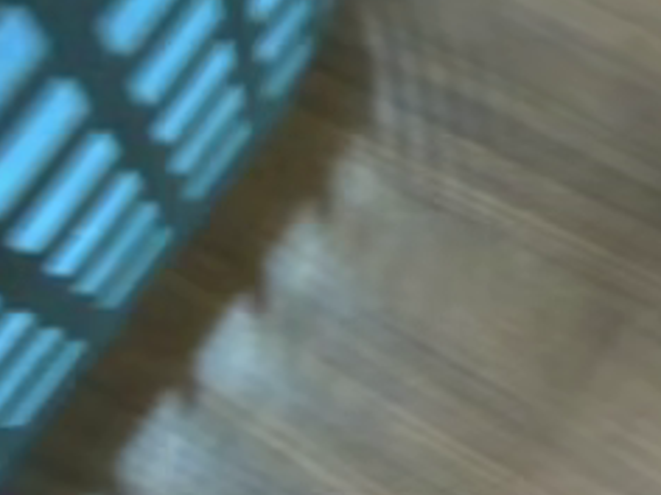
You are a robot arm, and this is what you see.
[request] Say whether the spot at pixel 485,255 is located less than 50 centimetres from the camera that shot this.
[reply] yes
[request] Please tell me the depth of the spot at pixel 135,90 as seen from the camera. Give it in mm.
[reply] Around 194 millimetres.
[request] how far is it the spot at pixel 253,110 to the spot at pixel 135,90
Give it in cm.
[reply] That's roughly 8.0 centimetres.
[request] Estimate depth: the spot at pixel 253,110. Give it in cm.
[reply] Roughly 27.2 centimetres.
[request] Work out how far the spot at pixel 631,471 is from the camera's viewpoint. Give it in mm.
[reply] Approximately 274 millimetres.
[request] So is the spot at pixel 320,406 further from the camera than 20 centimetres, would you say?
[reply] yes
